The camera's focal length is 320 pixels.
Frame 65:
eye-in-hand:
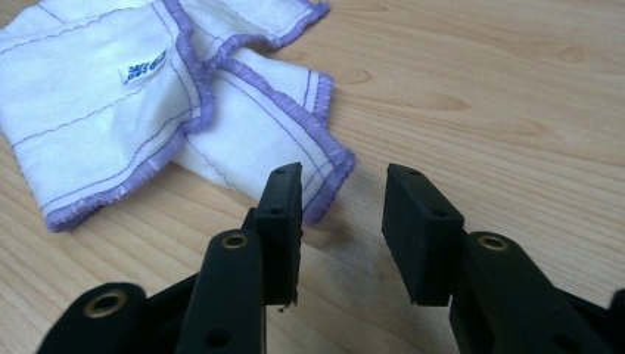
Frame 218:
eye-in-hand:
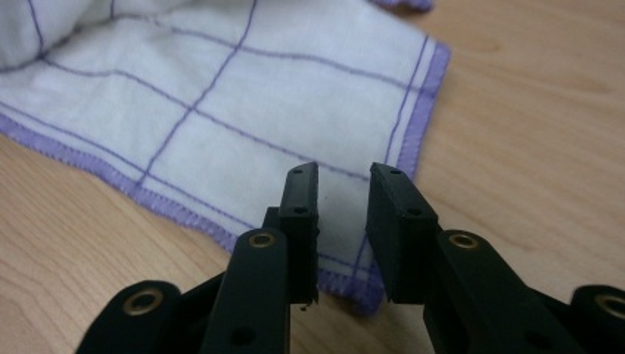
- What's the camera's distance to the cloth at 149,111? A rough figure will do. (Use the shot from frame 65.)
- About 13 cm
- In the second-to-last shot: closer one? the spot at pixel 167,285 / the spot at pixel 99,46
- The spot at pixel 167,285
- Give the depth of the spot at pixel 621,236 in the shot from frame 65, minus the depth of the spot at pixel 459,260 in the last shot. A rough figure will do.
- 5 cm
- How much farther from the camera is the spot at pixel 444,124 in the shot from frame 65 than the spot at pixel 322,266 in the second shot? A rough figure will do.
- 4 cm
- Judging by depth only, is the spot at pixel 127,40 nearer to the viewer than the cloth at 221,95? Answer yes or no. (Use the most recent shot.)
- No
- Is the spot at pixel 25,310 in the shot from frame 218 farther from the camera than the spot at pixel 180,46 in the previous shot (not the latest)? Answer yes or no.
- No
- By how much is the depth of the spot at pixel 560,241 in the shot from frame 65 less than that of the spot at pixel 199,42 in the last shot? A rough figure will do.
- 5 cm
